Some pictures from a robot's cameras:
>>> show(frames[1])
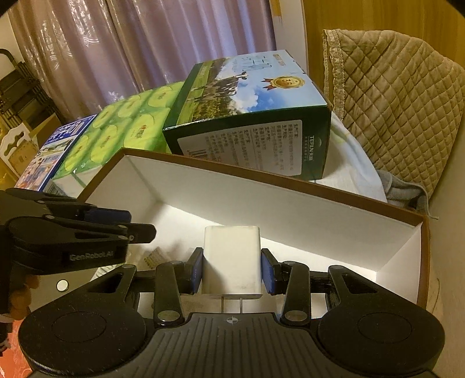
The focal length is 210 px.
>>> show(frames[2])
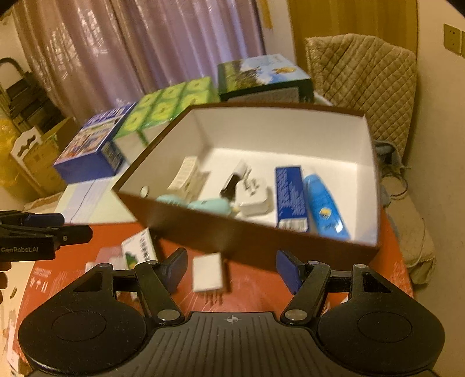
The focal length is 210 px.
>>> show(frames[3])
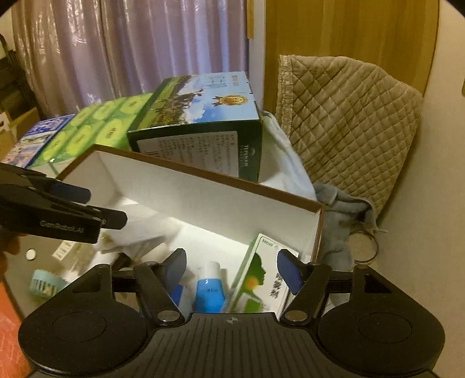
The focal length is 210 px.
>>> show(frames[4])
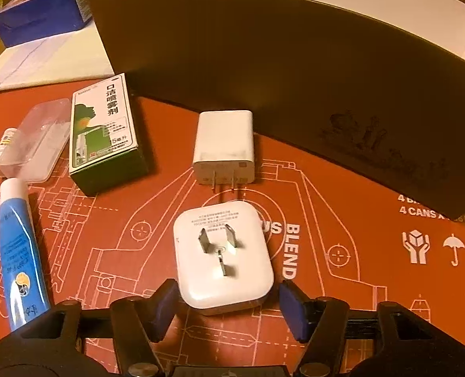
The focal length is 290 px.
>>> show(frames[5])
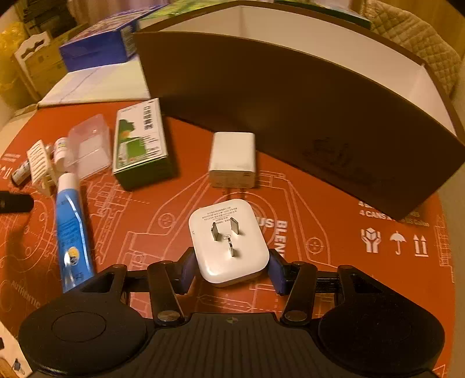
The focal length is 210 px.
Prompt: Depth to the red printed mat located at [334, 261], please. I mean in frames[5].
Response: Approximately 17 centimeters

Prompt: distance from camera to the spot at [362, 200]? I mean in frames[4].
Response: Approximately 19 centimeters

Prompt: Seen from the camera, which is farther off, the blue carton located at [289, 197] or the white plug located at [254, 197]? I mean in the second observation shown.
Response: The white plug

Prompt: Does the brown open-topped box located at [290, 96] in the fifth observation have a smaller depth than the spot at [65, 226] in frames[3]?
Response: Nope

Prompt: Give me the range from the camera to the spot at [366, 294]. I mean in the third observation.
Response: Approximately 6 centimeters

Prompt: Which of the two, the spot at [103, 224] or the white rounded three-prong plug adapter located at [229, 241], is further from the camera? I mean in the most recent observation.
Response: The spot at [103, 224]

